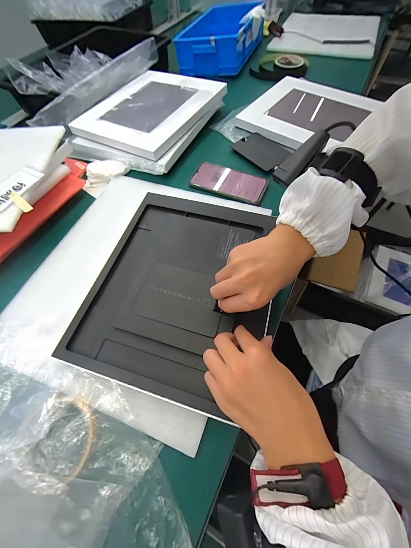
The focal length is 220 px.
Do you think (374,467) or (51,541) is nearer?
(51,541)

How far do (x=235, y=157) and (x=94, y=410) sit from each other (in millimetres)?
509

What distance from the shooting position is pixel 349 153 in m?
0.232

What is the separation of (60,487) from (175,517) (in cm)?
11.7

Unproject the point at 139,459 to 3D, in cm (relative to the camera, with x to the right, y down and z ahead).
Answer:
(-7.3, 20.5, 24.8)

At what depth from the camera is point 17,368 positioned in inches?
10.99

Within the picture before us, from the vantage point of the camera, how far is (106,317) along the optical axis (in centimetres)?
30.2

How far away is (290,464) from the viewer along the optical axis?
0.175m

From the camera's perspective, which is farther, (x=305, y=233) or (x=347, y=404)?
(x=347, y=404)

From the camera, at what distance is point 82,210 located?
0.437 meters

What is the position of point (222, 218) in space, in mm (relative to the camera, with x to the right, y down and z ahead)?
(27, -93, 372)

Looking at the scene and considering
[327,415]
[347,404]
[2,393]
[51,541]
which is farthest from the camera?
[327,415]

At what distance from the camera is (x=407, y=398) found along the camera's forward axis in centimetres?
24.5

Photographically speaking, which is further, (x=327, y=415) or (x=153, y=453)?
(x=327, y=415)

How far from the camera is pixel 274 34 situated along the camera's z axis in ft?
2.338

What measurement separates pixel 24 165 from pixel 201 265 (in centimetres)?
33.1

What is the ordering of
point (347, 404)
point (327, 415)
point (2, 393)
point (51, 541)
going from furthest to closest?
point (327, 415), point (347, 404), point (2, 393), point (51, 541)

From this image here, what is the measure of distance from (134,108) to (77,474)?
0.660 meters

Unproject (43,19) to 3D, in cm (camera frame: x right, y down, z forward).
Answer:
(-61.3, -96.1, 81.7)

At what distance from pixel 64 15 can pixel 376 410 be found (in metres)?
1.428

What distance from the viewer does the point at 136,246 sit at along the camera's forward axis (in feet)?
1.167

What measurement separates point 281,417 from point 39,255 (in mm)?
469

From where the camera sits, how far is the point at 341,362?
41.9 centimetres
